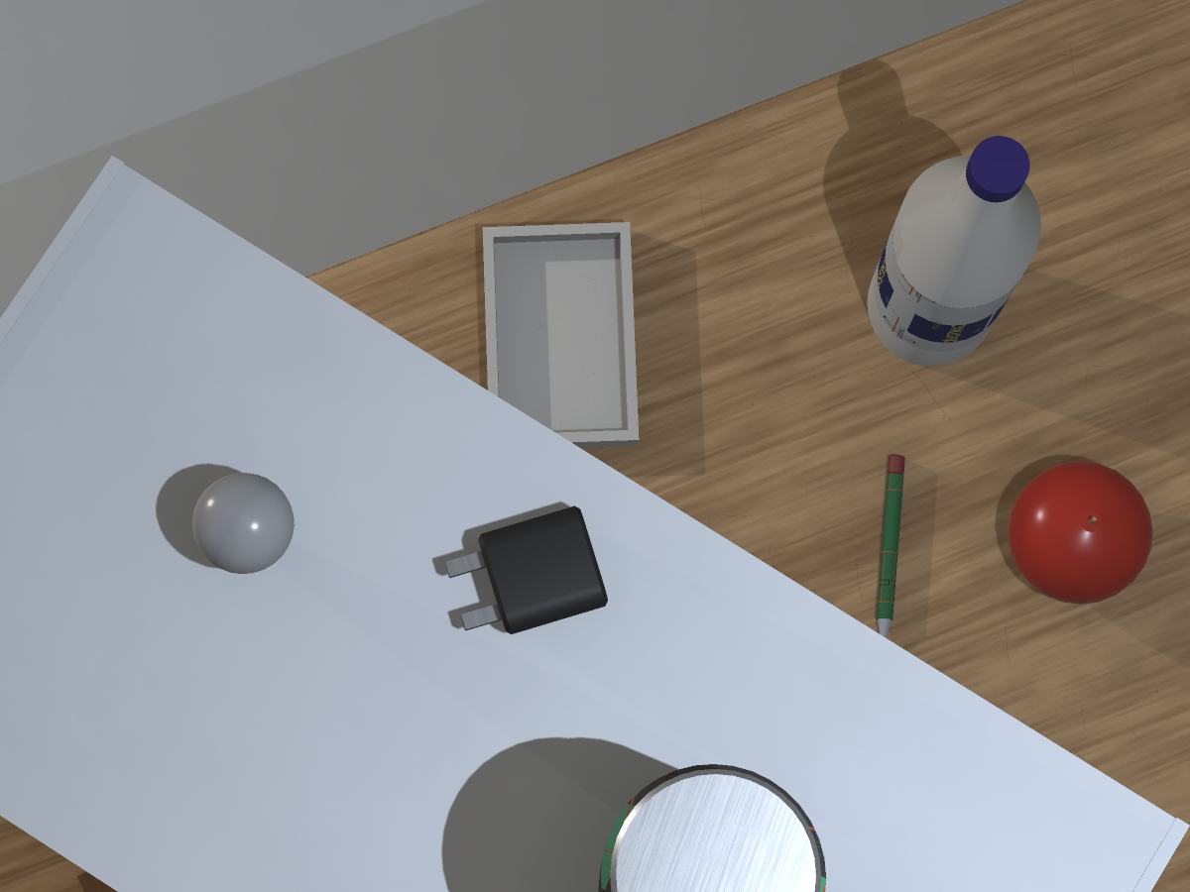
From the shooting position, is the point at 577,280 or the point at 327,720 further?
the point at 577,280

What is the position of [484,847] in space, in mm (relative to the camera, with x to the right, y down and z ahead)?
(-43, 158, 1197)

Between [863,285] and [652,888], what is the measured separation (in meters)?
0.807

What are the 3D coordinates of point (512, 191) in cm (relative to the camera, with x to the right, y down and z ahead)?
(-7.5, -23.0, 275.6)

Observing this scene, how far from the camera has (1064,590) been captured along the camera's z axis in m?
1.733

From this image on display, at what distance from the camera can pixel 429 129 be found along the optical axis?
2766 mm

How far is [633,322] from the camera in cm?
179.7

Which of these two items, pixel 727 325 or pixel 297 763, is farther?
pixel 727 325

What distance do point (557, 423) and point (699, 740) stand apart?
0.613 meters

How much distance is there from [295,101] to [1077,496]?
4.032 feet

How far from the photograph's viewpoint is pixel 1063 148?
1.838 m

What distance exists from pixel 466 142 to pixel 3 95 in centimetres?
42.3

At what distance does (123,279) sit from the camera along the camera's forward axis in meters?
1.238

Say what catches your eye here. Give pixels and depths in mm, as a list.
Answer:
- pen [890, 543]: 1782 mm
- tray [563, 328]: 1812 mm

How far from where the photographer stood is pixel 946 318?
5.550ft

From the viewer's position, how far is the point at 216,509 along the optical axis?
1183mm

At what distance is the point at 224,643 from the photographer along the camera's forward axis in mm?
1211
